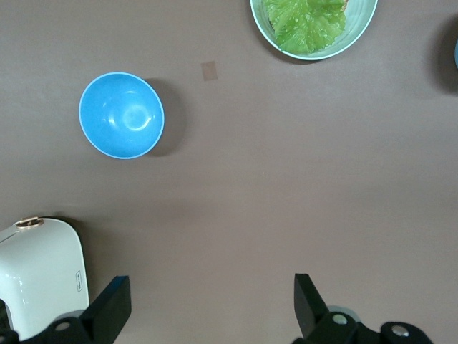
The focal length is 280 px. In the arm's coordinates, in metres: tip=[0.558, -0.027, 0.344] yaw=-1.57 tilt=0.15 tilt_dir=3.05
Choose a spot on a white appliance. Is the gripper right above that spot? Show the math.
White appliance: at (40, 276)
Spot straight below the gripper: (228, 163)
Error right in the image ~ -0.287 m
Error up in the image ~ -0.147 m
Image right, in the arm's axes = (cos(yaw), sin(yaw)) = (cos(-1.57), sin(-1.57)) = (0.001, -1.000)
Image up, in the arm's axes = (-sin(yaw), cos(yaw)) = (1.000, 0.001)
Move = error right * image right + error up * image up = -0.287 * (0.001, -1.000) + (-0.147) * (1.000, 0.001) = (-0.147, 0.287) m
Target = tip + move = (0.558, -0.027) + (-0.147, 0.287) = (0.411, 0.260) m
Distance to move = sqrt((-0.147)**2 + 0.287**2) = 0.322 m
Lined up (within 0.02 m)? 0.322 >= 0.02, so no
